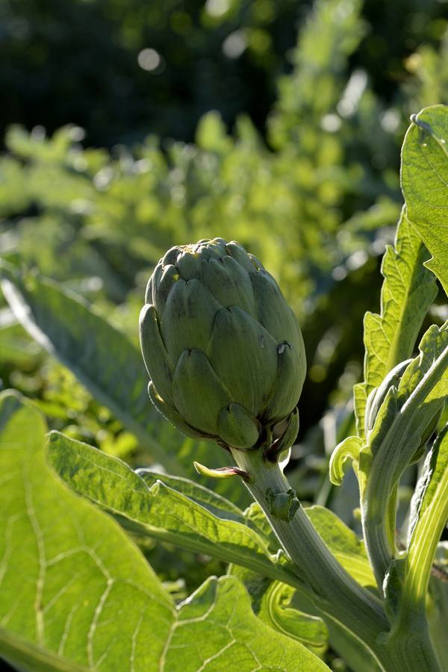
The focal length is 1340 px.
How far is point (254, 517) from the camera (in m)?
0.677
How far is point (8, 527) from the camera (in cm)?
52.0
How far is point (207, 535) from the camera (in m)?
0.624
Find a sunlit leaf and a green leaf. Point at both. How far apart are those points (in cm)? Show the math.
Sunlit leaf: pixel (395, 312), depth ≈ 66.6 cm
Green leaf: pixel (163, 508), depth ≈ 62.3 cm
Gap across the image ≈ 14.6 cm
Depth gap = 66.6 - 62.3 = 4.3 cm
Straight-line distance = √(gap across the image² + depth gap²) = √(14.6² + 4.3²) = 15.2 cm
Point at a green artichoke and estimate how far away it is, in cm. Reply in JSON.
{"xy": [222, 346], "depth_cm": 58.6}
